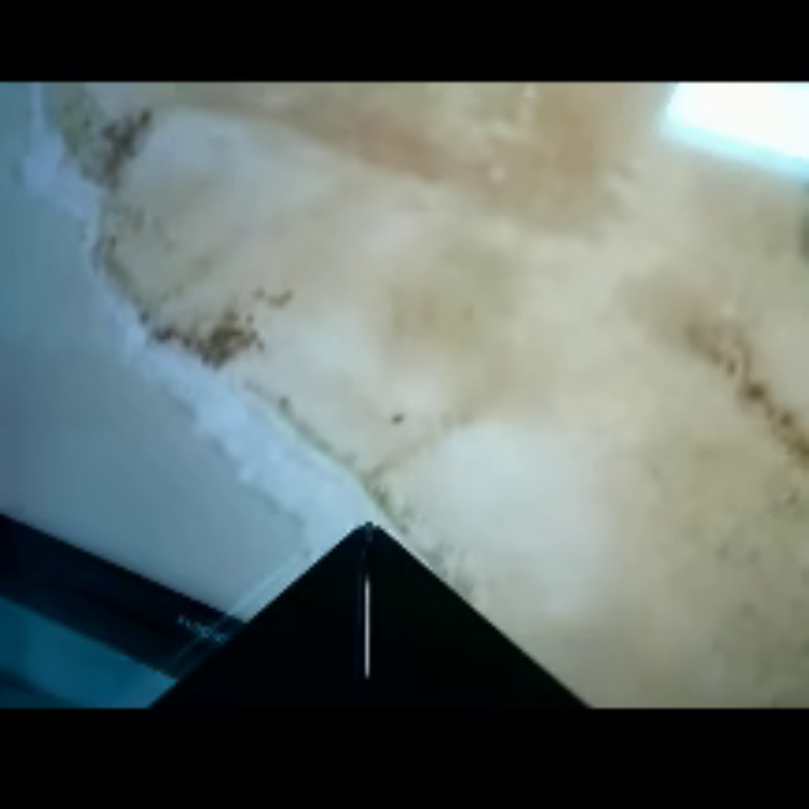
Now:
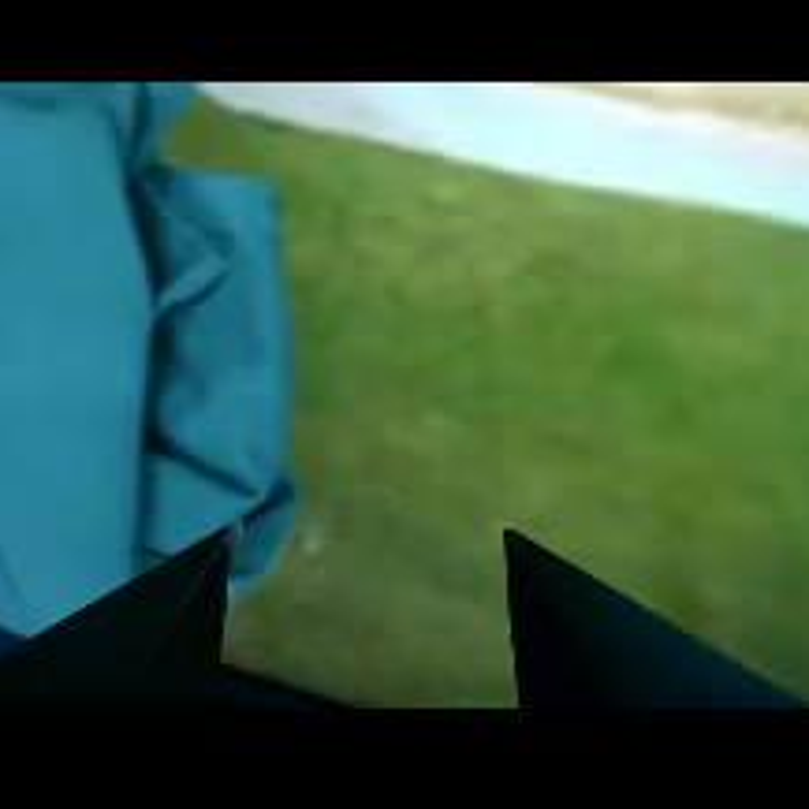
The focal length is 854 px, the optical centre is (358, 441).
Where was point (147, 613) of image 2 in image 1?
on the gripper
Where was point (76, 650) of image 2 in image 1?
on the gripper
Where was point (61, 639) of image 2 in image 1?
on the gripper
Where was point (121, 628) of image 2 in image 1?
on the gripper
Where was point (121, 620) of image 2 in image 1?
on the gripper
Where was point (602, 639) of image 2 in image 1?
on the gripper
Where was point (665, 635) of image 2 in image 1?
on the gripper
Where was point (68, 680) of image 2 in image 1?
on the gripper
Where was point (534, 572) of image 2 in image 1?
on the gripper
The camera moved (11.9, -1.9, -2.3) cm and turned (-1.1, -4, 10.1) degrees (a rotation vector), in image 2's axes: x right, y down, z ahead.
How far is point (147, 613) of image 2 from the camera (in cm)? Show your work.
In image 1: it moves with the camera, so can't triangulate
Estimated depth ≈ 15.1 cm
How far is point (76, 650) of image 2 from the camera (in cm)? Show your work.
In image 1: it moves with the camera, so can't triangulate
Estimated depth ≈ 13.5 cm
